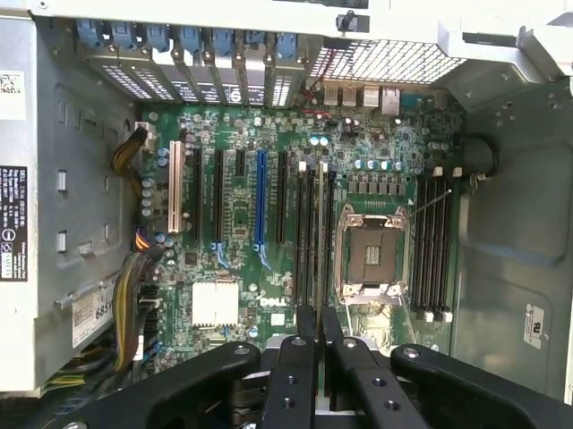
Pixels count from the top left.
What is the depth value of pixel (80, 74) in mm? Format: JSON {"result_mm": 236}
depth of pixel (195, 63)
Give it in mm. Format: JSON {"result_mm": 245}
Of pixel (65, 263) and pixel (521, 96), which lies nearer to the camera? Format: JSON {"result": "pixel (65, 263)"}
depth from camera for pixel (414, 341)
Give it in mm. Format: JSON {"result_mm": 371}
